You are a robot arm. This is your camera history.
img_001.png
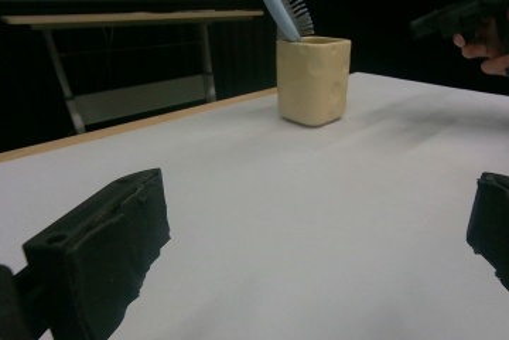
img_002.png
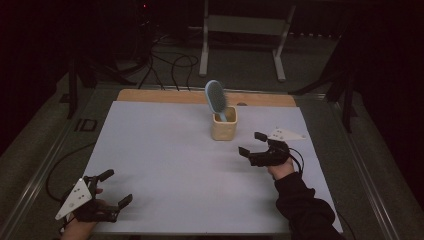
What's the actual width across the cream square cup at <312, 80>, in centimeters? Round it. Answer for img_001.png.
10 centimetres.
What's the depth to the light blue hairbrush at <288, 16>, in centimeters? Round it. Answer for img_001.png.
40 centimetres.
